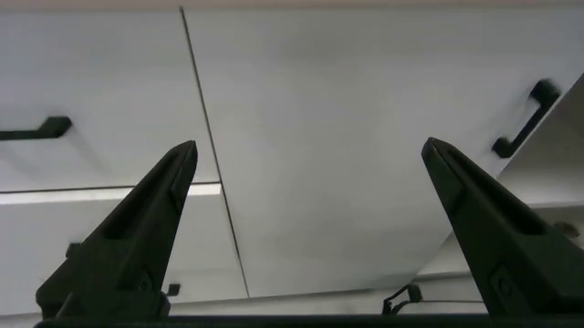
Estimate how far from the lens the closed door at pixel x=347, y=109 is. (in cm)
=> 30.5
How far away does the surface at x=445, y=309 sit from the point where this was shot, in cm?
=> 75.9
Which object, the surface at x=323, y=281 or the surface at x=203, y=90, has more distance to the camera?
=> surface at x=323, y=281
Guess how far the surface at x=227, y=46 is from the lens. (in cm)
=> 24.5
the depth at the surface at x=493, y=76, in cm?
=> 29.4
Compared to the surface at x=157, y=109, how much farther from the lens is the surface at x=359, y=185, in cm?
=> 11.4
